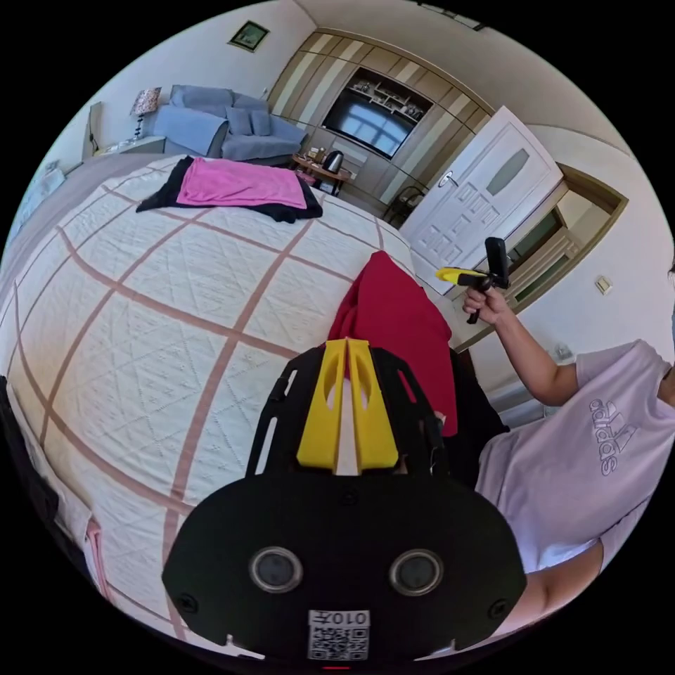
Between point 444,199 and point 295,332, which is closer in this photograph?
point 295,332

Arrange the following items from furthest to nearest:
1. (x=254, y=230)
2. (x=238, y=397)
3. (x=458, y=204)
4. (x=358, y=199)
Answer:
(x=358, y=199) > (x=458, y=204) > (x=254, y=230) > (x=238, y=397)

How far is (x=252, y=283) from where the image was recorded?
0.863 feet

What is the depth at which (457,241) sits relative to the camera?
5.697 feet

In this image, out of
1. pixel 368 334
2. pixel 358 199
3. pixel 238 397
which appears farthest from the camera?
pixel 358 199

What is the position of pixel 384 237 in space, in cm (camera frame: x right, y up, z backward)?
(14.2, 34.2, -56.6)

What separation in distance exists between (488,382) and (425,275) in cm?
147.9

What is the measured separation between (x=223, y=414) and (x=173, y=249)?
27.2 cm

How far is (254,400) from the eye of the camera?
18.9 cm

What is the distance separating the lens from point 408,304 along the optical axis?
346 millimetres

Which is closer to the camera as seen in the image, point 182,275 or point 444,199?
point 182,275

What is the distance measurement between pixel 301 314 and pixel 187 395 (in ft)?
0.583

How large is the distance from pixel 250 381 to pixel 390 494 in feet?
0.616

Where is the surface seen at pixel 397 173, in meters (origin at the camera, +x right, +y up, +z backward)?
(0.947, 2.830, -2.438)

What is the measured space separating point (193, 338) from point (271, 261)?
0.183 m

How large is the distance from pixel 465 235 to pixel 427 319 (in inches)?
81.24

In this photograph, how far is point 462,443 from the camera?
382mm

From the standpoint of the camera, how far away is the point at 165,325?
0.176m

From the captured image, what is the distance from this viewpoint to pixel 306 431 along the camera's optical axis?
0.071m

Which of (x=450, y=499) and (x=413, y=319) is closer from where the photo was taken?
(x=450, y=499)

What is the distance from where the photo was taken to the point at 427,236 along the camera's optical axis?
180.7 centimetres

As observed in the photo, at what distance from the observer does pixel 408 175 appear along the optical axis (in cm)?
242.3

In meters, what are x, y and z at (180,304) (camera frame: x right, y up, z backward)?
(-0.201, 0.051, -0.196)
